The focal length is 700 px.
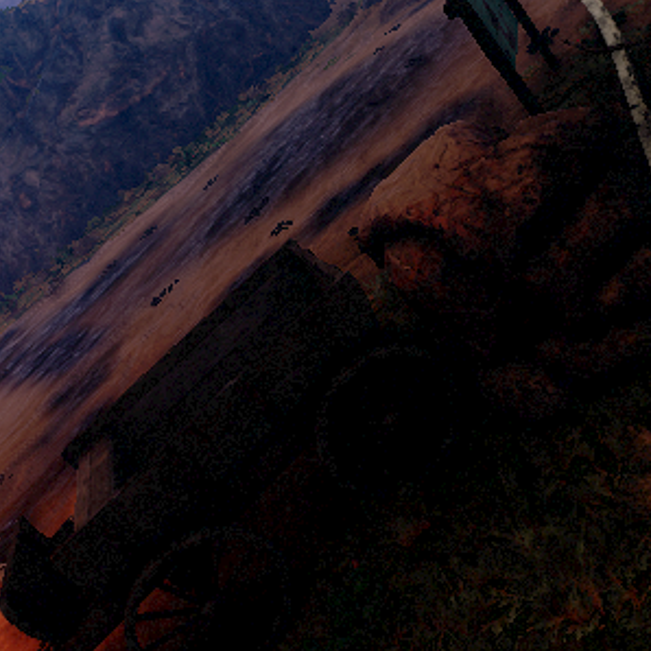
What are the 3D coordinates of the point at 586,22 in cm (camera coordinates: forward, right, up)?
(1019, 414, 479)

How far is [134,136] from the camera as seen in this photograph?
1261 inches

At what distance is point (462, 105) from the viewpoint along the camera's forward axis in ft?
36.9

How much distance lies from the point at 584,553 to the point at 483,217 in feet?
6.77

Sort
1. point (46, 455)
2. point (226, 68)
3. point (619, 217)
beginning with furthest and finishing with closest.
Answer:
point (226, 68), point (46, 455), point (619, 217)

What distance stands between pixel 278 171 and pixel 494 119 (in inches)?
312

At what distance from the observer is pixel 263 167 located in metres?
18.4

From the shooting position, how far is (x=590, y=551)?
3.93 metres

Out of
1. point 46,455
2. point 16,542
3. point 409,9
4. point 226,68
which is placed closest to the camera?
point 16,542

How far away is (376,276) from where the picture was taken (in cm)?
827

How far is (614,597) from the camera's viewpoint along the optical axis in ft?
13.0

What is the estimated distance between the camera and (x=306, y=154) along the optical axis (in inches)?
636

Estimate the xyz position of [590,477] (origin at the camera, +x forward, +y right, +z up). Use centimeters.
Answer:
(452, 165, -88)

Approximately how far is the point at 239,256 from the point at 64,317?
9.56 meters

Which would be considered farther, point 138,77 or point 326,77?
point 138,77

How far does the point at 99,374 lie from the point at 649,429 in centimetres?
1144

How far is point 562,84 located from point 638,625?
23.2 feet

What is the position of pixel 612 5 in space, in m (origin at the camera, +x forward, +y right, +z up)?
(9.99, 4.50, 5.00)

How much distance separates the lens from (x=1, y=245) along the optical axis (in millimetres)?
32415

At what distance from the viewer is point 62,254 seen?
30.7 m

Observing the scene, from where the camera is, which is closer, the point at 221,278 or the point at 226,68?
the point at 221,278

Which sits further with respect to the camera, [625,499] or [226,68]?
[226,68]

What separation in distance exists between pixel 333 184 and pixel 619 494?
9381mm
